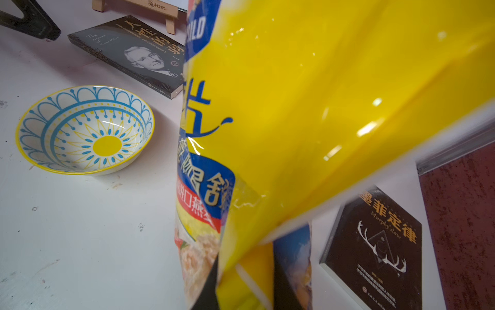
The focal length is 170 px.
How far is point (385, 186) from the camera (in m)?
0.39
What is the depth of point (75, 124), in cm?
21.7
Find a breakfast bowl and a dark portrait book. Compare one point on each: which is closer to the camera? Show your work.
Breakfast bowl: pixel (85, 131), depth ≈ 22.6 cm
Dark portrait book: pixel (124, 42), depth ≈ 34.7 cm
Depths: 22.6 < 34.7
Closer to the camera: breakfast bowl
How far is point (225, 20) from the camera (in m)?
0.07
